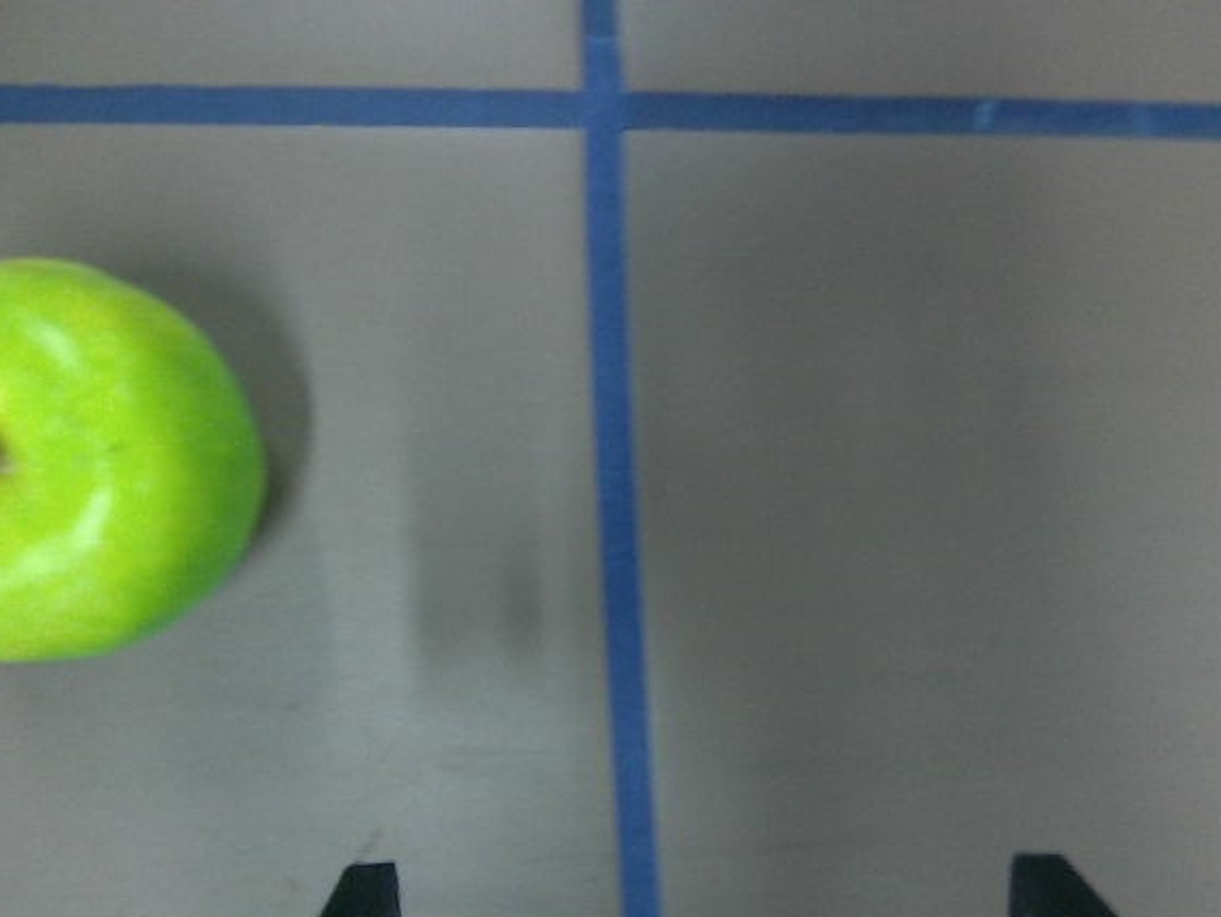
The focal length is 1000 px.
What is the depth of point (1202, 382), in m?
0.26
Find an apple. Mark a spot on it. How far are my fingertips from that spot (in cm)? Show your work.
Where the fingertips would meet: pixel (698, 880), depth ≈ 16.0 cm
Apple: pixel (93, 454), depth ≈ 19.0 cm
Ahead = object depth - fingertip depth = 19.0 - 16.0 = 3.0 cm
Right of the fingertips ≈ -11.3 cm
Down from the fingertips ≈ -7.0 cm
Distance = √(ahead² + right² + down²) = √(3.0² + (-11.3)² + (-7.0)²) = 13.6 cm
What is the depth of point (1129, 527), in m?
0.26
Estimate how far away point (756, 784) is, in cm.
25.8
